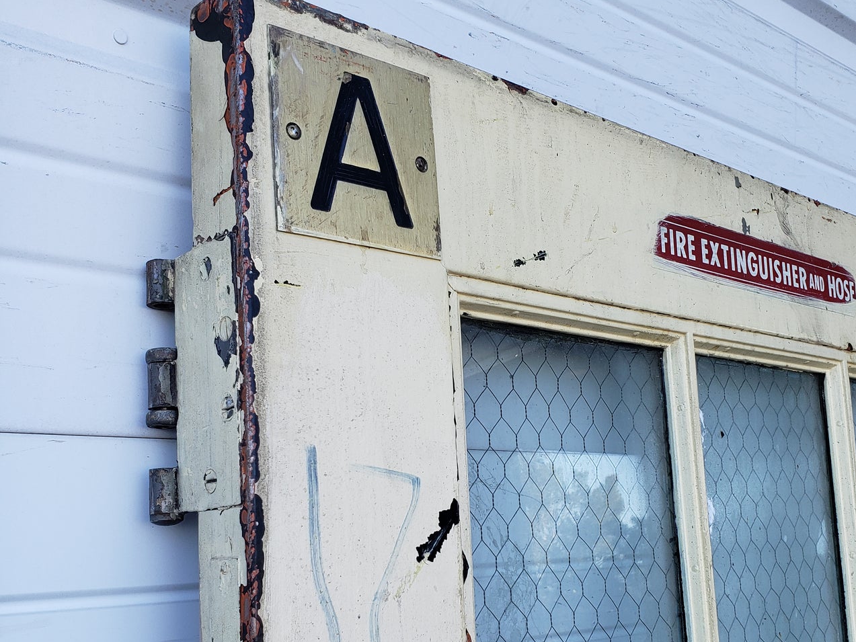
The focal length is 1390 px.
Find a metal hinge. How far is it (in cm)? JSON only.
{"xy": [163, 393], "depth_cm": 58.7}
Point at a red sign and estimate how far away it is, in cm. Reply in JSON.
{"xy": [752, 261], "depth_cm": 75.8}
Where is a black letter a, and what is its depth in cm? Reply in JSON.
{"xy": [355, 172], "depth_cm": 58.3}
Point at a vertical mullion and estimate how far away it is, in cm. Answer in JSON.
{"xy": [700, 593], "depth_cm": 70.2}
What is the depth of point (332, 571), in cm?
55.2
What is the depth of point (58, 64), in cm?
60.1
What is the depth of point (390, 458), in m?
0.58
